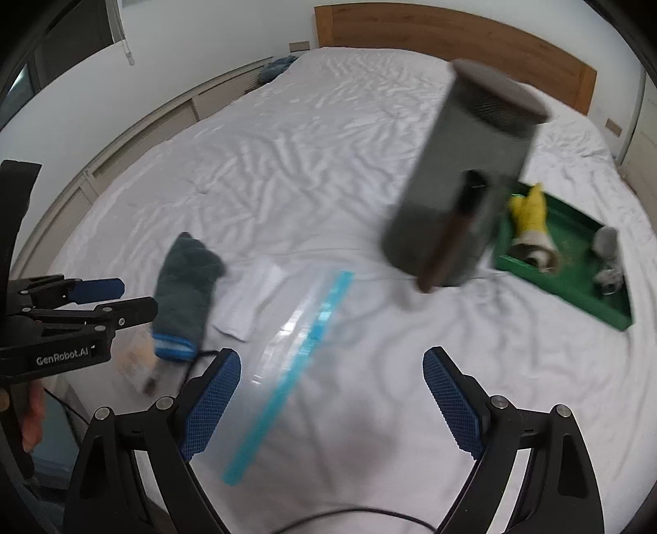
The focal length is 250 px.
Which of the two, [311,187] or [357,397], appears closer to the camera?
[357,397]

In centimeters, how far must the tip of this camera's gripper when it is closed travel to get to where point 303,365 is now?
11.9

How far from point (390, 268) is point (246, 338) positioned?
0.176 metres

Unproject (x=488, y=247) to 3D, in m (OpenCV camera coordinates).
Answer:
(0.205, -0.044, 0.297)

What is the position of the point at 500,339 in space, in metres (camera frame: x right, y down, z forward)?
(0.177, 0.061, 0.228)

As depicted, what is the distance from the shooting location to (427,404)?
0.205m

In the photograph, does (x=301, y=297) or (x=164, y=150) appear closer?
(x=301, y=297)

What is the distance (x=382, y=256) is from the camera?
0.304 meters

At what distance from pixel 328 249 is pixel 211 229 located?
0.621ft

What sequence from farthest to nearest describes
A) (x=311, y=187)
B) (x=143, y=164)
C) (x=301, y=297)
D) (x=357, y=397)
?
(x=143, y=164) → (x=311, y=187) → (x=301, y=297) → (x=357, y=397)

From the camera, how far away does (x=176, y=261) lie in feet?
0.896

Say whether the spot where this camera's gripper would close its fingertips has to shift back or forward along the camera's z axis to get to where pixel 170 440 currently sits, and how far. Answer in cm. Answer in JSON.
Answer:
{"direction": "back", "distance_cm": 7.9}

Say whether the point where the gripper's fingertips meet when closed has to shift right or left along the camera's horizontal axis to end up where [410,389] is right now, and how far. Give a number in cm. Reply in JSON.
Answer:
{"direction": "right", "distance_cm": 6.9}

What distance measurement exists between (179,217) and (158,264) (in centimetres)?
10.2

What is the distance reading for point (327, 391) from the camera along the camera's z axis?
8.70 inches

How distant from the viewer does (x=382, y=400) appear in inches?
8.35

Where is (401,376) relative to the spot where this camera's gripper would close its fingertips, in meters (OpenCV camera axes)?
(0.062, 0.050, 0.094)

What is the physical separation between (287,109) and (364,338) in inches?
27.77

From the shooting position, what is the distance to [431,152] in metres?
0.197

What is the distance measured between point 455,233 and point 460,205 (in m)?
0.025

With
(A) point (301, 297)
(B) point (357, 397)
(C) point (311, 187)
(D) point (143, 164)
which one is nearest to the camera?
(B) point (357, 397)

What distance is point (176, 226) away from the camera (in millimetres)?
375

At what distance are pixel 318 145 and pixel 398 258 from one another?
32.9cm

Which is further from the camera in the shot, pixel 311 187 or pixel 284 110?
pixel 284 110

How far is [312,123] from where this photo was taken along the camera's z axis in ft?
1.811

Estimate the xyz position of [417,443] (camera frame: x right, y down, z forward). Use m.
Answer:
(0.074, 0.141, 0.186)

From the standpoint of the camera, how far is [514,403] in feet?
0.618
